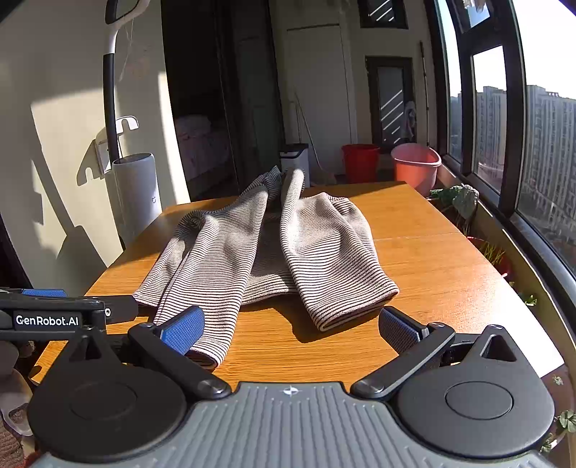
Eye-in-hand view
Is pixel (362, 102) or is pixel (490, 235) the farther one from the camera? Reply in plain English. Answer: pixel (362, 102)
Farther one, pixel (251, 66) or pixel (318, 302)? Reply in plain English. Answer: Pixel (251, 66) lies farther out.
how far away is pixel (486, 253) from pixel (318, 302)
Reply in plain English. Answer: About 1059 mm.
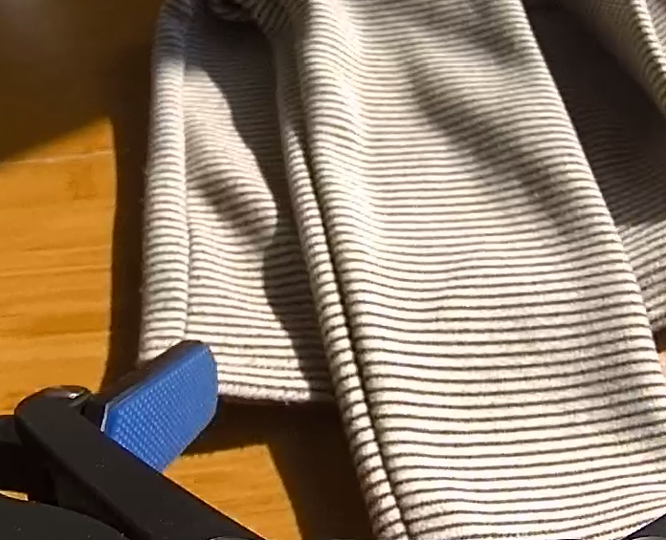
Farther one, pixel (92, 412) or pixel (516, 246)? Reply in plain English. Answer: Pixel (516, 246) lies farther out.
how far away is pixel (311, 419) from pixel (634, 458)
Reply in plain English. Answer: About 88 mm.
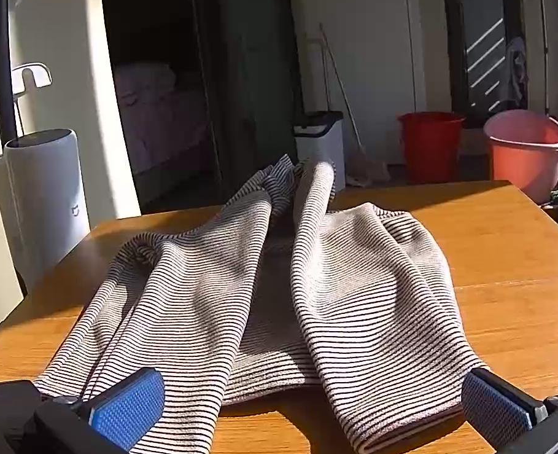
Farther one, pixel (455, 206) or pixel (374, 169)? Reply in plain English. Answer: Pixel (374, 169) lies farther out.
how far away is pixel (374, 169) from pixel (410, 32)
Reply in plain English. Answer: About 778 mm.
